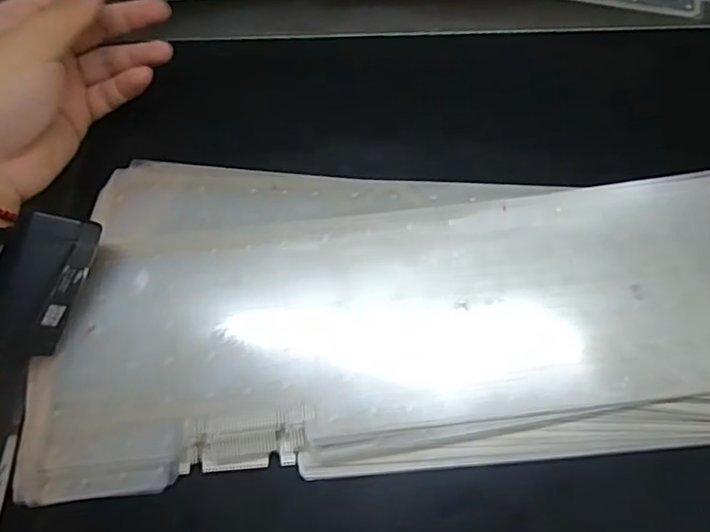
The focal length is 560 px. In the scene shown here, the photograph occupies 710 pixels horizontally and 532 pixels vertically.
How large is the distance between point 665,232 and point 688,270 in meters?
0.02

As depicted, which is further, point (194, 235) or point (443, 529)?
point (194, 235)

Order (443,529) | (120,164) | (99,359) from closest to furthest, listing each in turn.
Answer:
1. (443,529)
2. (99,359)
3. (120,164)

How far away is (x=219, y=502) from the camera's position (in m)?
0.29

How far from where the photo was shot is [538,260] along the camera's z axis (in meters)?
0.30

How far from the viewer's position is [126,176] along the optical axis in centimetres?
34.8

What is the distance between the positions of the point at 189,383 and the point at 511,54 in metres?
0.30

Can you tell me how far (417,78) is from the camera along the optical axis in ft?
1.31

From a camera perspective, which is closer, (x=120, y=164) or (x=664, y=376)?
(x=664, y=376)

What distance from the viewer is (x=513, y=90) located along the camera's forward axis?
0.39 meters

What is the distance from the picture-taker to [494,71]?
1.292ft

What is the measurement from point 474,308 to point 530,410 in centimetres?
5.6

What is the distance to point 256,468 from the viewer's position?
0.29 m

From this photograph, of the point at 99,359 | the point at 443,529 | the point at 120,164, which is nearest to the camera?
the point at 443,529

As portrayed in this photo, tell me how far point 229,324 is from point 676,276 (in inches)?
9.36

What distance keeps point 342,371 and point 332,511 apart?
65mm

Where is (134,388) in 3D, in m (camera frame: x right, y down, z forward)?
(-0.109, 0.060, 0.299)

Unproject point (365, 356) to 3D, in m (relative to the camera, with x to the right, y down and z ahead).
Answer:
(0.007, 0.044, 0.288)

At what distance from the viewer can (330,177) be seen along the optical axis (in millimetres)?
342

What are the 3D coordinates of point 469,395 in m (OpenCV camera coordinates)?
(0.056, 0.061, 0.276)

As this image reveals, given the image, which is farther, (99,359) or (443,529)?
(99,359)

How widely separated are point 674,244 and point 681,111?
137 mm

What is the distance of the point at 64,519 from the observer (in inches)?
11.81
